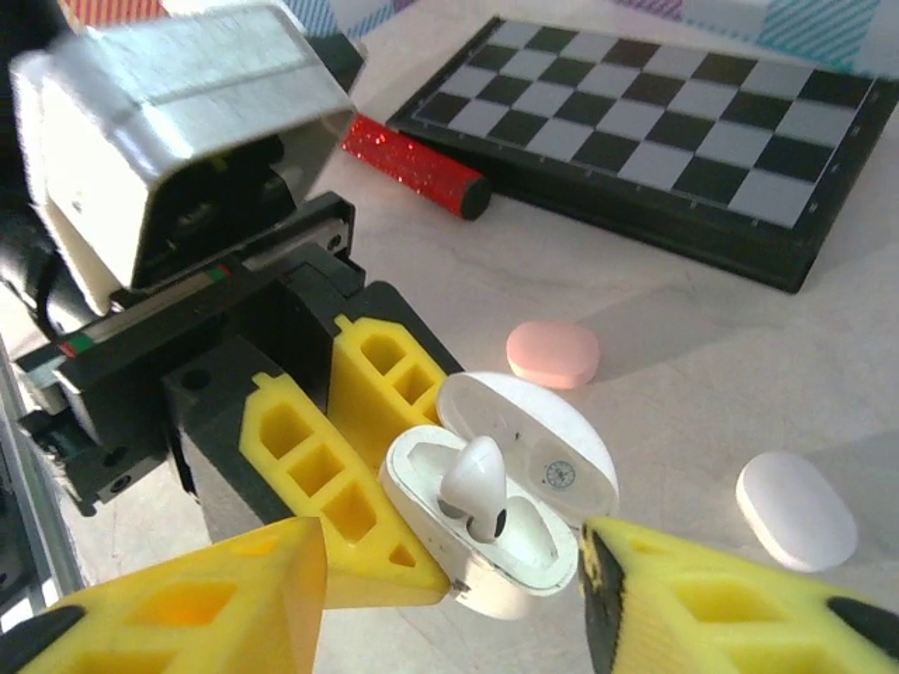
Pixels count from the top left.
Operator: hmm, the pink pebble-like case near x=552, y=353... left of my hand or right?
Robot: Right
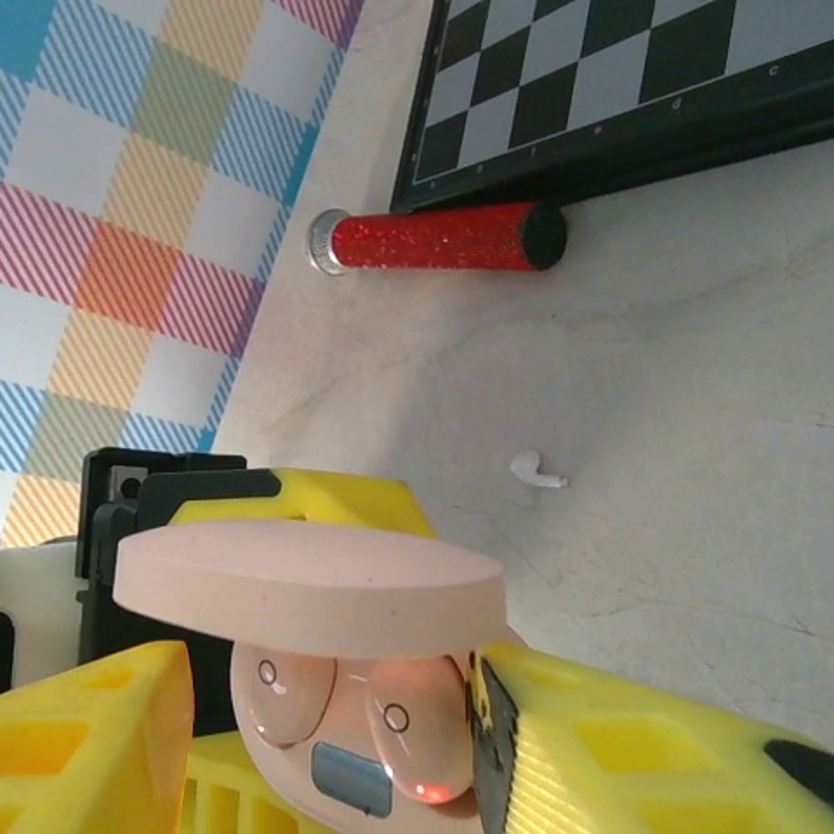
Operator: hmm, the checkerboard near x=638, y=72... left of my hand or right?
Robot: Right
